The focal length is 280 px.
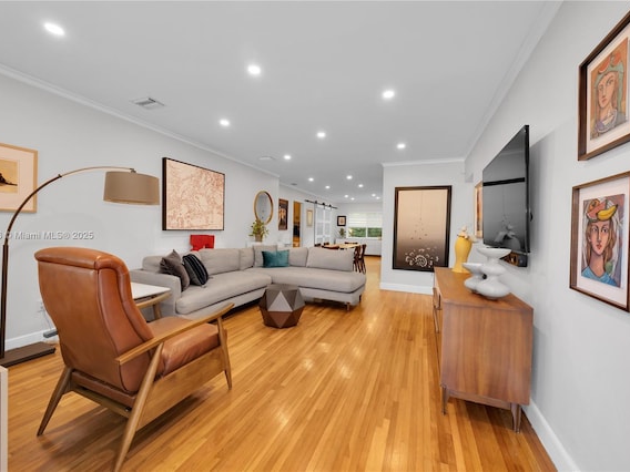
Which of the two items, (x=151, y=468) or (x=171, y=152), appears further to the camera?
(x=171, y=152)

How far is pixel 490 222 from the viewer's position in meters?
2.64

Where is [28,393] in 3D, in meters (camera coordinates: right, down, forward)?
(-2.14, 1.17, 2.00)

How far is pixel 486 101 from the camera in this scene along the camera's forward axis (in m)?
3.04

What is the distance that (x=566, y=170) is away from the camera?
1592mm

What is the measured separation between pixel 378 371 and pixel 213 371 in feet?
4.75

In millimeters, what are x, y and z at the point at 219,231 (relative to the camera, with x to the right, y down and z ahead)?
(-1803, -93, 5136)

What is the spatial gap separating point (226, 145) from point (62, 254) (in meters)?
3.67

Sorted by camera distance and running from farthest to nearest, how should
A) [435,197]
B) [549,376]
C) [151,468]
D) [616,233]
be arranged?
[435,197]
[549,376]
[151,468]
[616,233]

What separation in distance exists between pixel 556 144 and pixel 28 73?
4350 mm

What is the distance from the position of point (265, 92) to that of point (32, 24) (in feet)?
5.80

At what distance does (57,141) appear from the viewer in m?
2.85

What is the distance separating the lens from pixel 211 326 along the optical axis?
82.9 inches

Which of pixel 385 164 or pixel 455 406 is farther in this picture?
pixel 385 164

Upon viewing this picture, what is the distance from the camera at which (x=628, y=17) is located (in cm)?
111

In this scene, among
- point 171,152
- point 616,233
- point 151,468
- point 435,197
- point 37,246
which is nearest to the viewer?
point 616,233

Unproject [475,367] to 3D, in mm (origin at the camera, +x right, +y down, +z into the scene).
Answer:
(1071, 883, 1912)

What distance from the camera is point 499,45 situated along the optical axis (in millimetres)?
2137

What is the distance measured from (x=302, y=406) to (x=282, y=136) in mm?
3550

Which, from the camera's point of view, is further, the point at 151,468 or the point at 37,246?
the point at 37,246

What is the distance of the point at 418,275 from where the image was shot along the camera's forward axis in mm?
5709

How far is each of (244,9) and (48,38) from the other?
1.61 m

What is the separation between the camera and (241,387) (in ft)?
7.24
